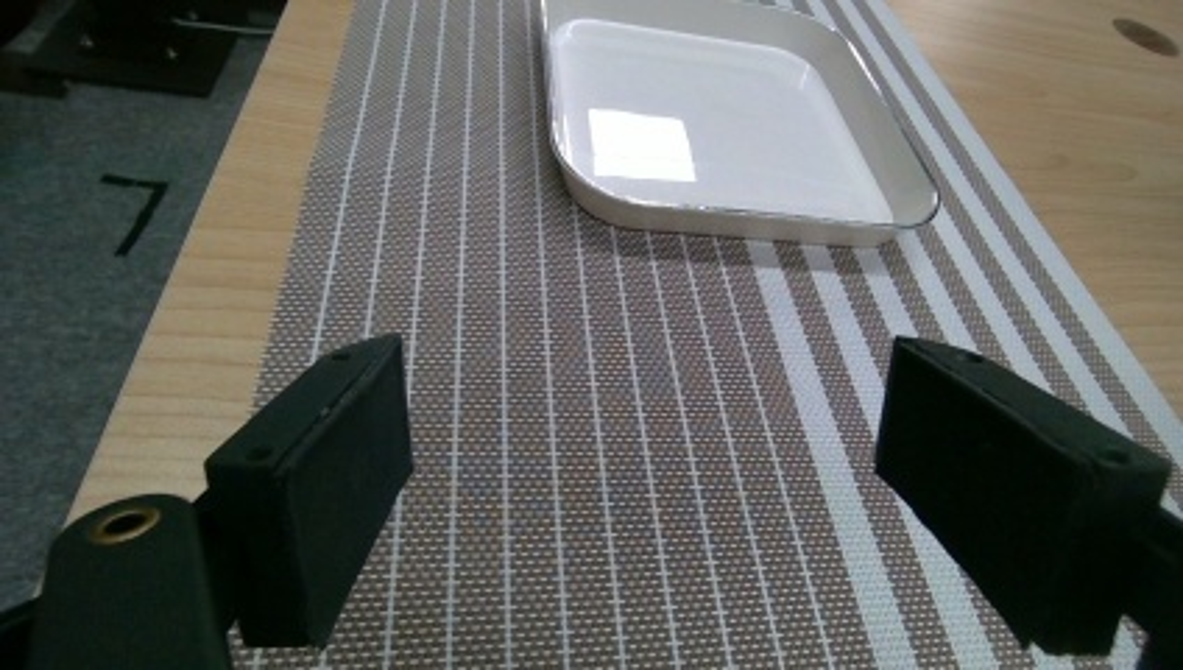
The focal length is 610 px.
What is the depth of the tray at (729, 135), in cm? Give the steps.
Actual size: about 15.1 cm
Edge pixels: (552, 105), (902, 131)
Apparent size = sqrt((902 - 552)^2 + (131 - 105)^2) = 351 px
Distance from the camera = focal length * actual size / apparent size = 610 * 15.1 / 351 = 26.2 cm
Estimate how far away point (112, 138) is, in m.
1.045
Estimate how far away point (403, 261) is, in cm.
18.9
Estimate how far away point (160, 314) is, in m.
0.164
